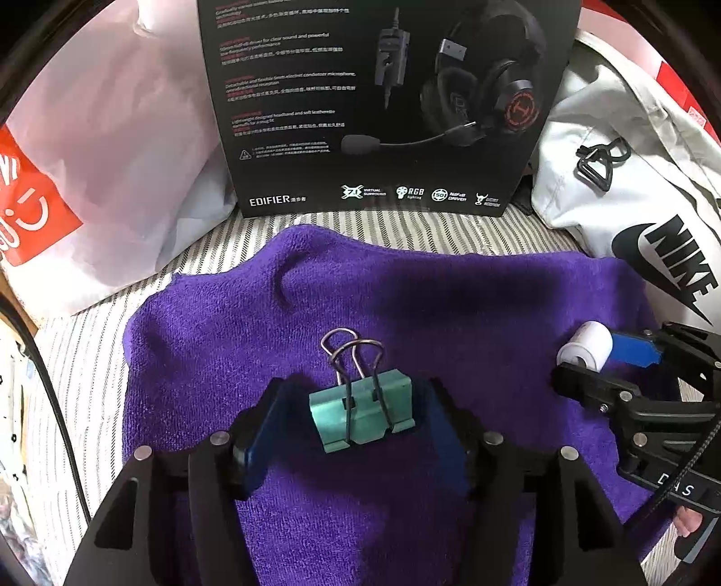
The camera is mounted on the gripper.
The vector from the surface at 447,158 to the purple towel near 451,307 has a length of 0.10 meters.
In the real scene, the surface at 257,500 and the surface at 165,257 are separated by 0.16 meters, point to point.
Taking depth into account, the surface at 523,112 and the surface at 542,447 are 0.20 meters apart.
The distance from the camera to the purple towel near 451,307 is 0.13 meters.
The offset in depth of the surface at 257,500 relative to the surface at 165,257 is -0.06 meters.
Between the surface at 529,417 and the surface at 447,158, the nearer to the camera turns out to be the surface at 529,417.
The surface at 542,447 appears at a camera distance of 0.11 meters.
